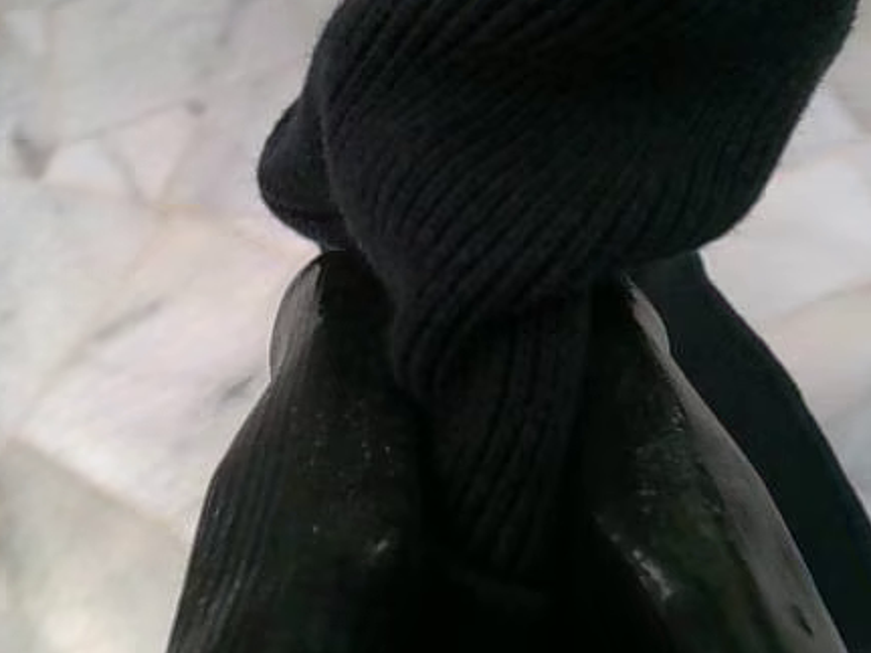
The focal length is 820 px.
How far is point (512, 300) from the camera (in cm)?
5.7
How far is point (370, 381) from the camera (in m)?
0.061
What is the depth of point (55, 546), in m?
0.794
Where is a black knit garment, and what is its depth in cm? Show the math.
Position in the image: (512, 134)
Edge pixels: (315, 50), (676, 253)
Apparent size = sqrt((676 - 315)^2 + (253 - 50)^2) = 414 px
True size ≈ 3.1 cm
Depth = focal length * true size / apparent size = 820 * 3.1 / 414 = 6.1 cm
